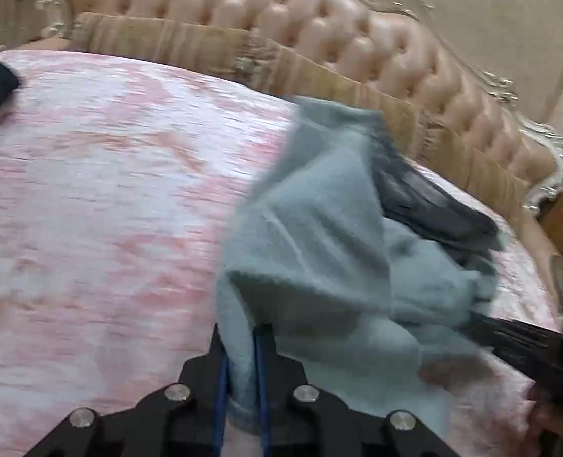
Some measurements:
Quick check: how far is the pink patterned bedspread at (37, 243) from the light grey-blue fleece garment at (316, 253)?
0.191 m
Distance from the spot at pixel (448, 86) to the spot at pixel (365, 49)?
0.332 m
Need to know how much deeper the pink patterned bedspread at (37, 243) is than the light grey-blue fleece garment at (316, 253).
0.030 m
Report the depth value at the spot at pixel (365, 49).
0.827 m
How far is the spot at pixel (42, 317) from me, looking through this camera?
0.141 m
What's the camera depth reading for the spot at pixel (149, 4)?
0.723 m
The spot at pixel (143, 40) is less than 2 m from camera, true? Answer yes or no.
Yes
